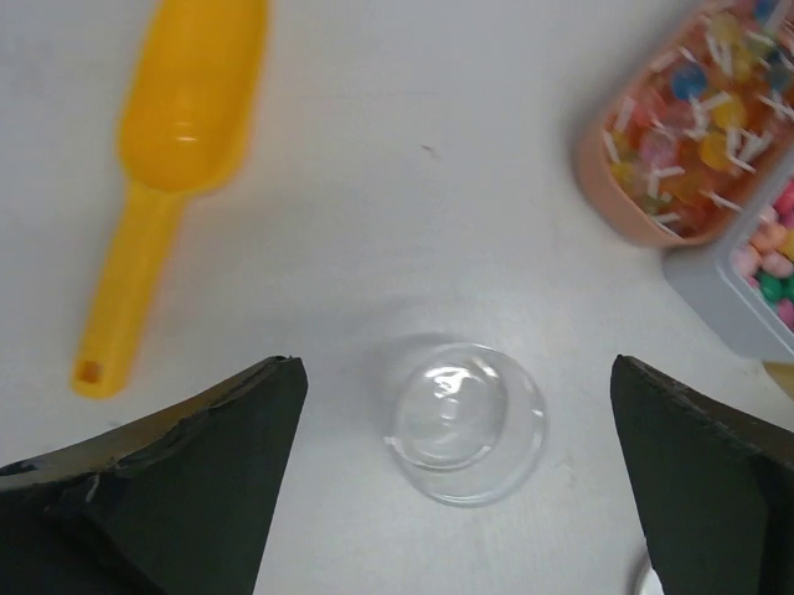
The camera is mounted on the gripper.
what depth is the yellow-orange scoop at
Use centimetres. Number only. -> 27.1
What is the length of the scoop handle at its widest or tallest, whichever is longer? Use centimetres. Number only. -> 10.9
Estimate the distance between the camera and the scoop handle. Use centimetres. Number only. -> 25.9
